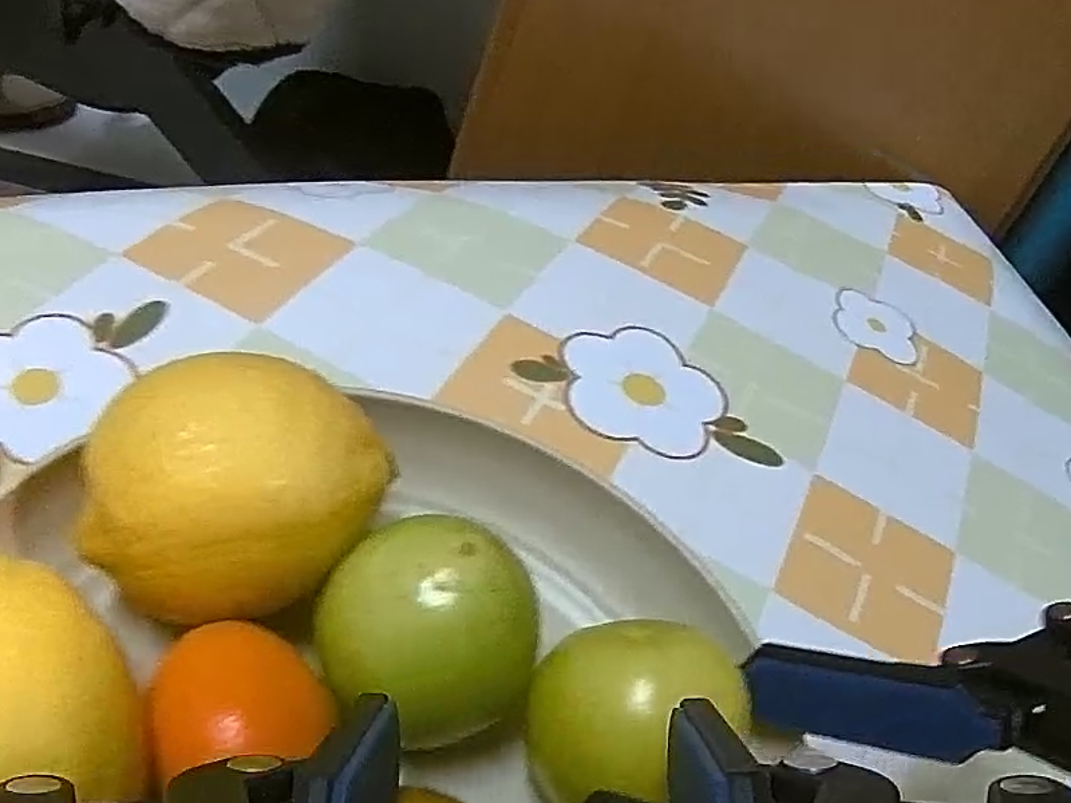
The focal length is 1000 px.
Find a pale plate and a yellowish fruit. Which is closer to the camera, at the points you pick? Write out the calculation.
Pale plate: pixel (600, 560), depth ≈ 24.4 cm
Yellowish fruit: pixel (234, 475), depth ≈ 18.5 cm
Depths: 18.5 < 24.4
Closer: yellowish fruit
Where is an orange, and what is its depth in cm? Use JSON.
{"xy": [234, 687], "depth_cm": 17.3}
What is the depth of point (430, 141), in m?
1.100
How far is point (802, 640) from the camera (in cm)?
26.7
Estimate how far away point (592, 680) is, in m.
0.191
